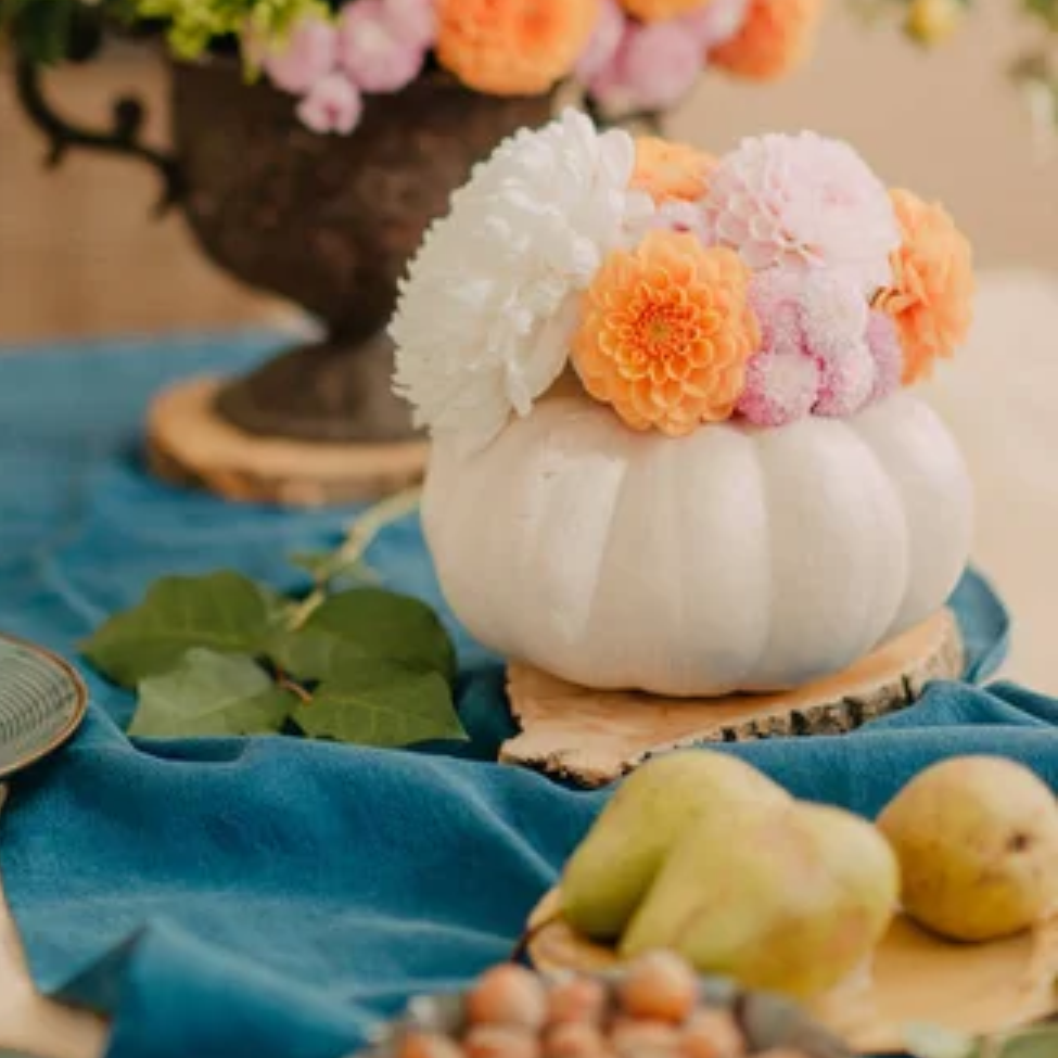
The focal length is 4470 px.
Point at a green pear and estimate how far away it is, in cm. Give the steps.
Pixel: (773, 900)
Endpoints: (629, 922), (896, 880)
Size in the image = sqrt((896 - 629)**2 + (922 - 880)**2) = 270 px
True size ~ 7.5 cm
Depth = focal length * true size / size in the image = 4470 * 7.5 / 270 = 124.2 cm
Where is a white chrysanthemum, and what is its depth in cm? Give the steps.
Pixel: (512, 275)
Endpoints: (424, 424), (594, 128)
Size in the image = sqrt((594 - 424)**2 + (424 - 128)**2) = 341 px
True size ~ 11.2 cm
Depth = focal length * true size / size in the image = 4470 * 11.2 / 341 = 146.8 cm
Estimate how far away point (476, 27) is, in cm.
168.9
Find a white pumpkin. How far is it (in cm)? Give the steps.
Pixel: (698, 545)
Endpoints: (437, 551), (965, 532)
Size in the image = sqrt((965 - 437)**2 + (551 - 532)**2) = 528 px
True size ~ 17.2 cm
Depth = focal length * true size / size in the image = 4470 * 17.2 / 528 = 145.6 cm
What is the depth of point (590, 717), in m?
1.482
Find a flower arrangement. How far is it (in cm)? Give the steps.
Pixel: (675, 284)
Endpoints: (402, 297), (968, 271)
Size in the image = sqrt((968 - 402)**2 + (297 - 271)**2) = 567 px
True size ~ 18.6 cm
Depth = focal length * true size / size in the image = 4470 * 18.6 / 567 = 146.6 cm
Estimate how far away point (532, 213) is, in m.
1.461
